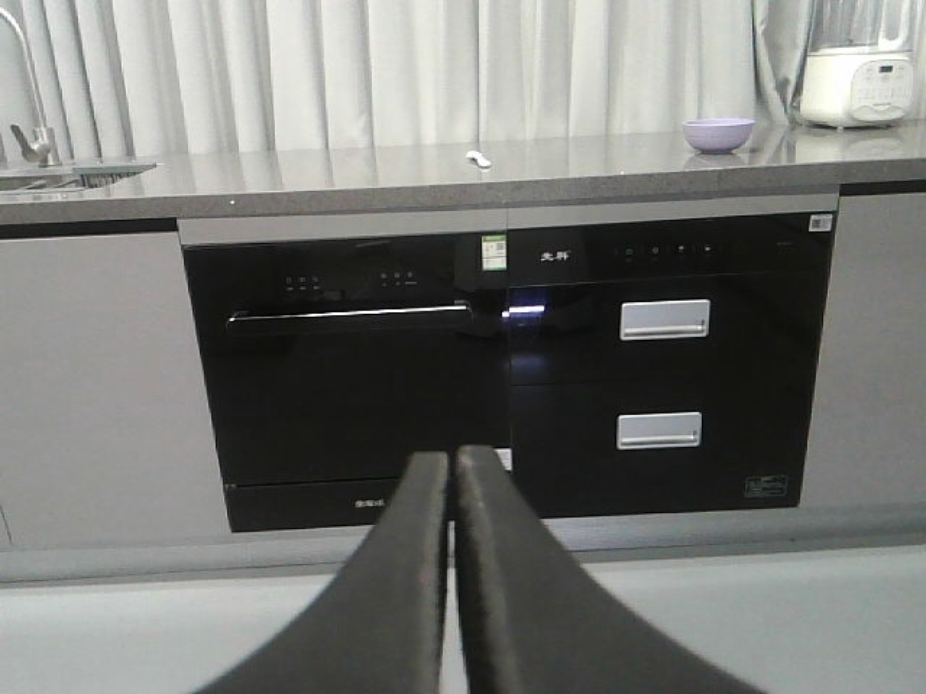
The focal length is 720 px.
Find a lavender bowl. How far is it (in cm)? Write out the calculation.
Pixel: (715, 136)
Edge pixels: (685, 135), (748, 135)
Apparent size = 748 - 685 = 63 px
Real size ≈ 11.5 cm
Depth = focal length · real size / apparent size = 720 · 11.5 / 63 = 131.4 cm
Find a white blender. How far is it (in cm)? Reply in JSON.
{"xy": [860, 51], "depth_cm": 161.0}
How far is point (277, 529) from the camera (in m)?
1.509
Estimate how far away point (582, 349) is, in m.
1.377
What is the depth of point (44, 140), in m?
1.816
